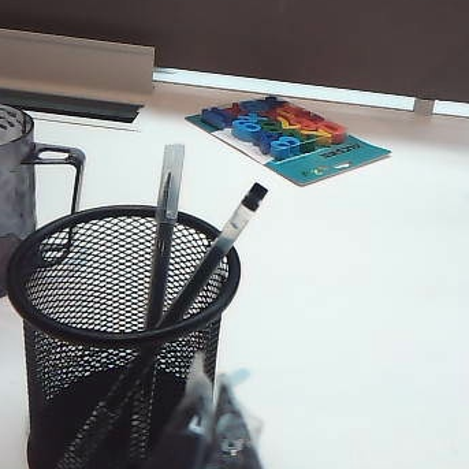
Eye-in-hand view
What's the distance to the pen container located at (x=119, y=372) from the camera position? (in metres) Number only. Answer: 0.23
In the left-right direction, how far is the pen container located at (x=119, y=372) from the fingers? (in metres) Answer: left 0.05
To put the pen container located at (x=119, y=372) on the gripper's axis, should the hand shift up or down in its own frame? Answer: down
